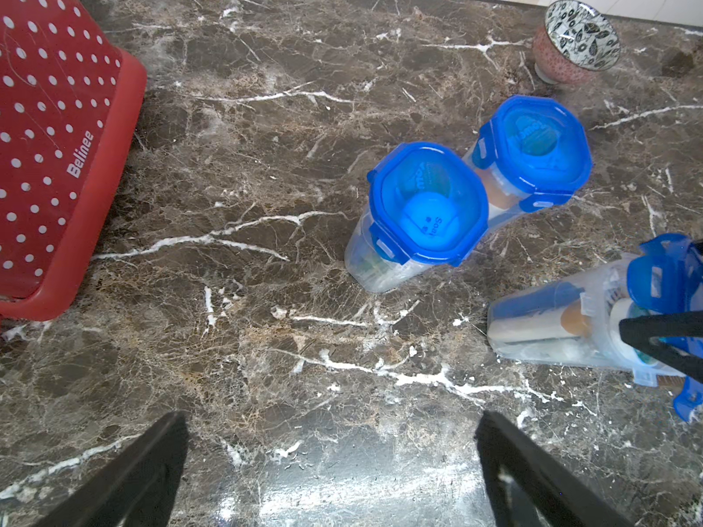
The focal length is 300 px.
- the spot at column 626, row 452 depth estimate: 35.0 cm
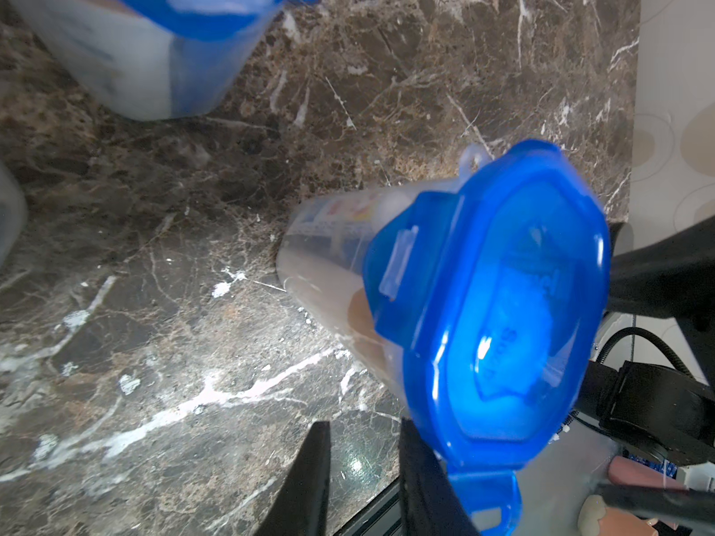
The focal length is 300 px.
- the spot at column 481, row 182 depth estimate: 6.8 cm
